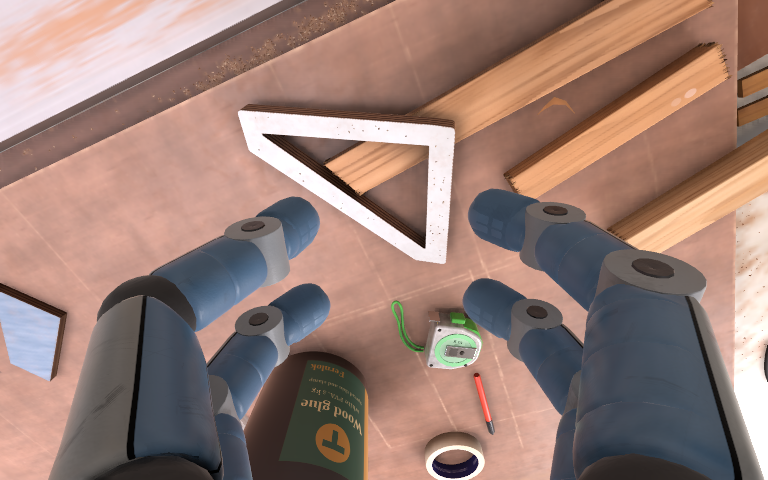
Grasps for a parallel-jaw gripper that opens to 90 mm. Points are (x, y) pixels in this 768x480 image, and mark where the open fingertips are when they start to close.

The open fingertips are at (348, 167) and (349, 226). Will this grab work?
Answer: Yes

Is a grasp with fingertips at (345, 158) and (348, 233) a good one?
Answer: Yes

